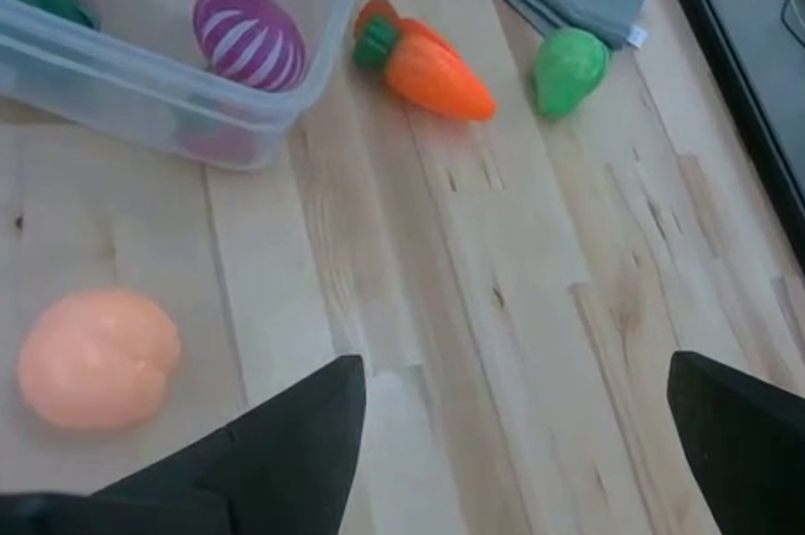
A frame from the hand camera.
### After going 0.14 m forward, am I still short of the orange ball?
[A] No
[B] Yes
A

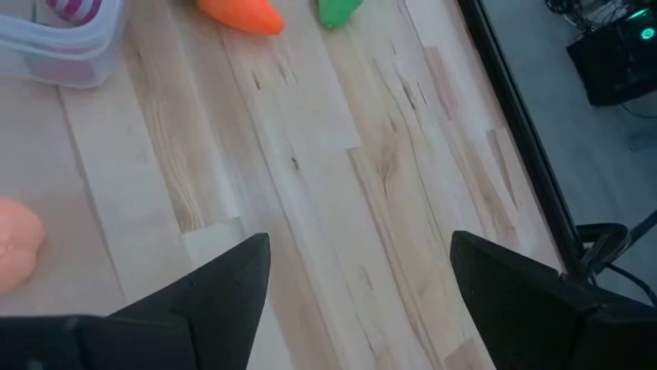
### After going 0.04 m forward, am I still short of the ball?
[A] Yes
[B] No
A

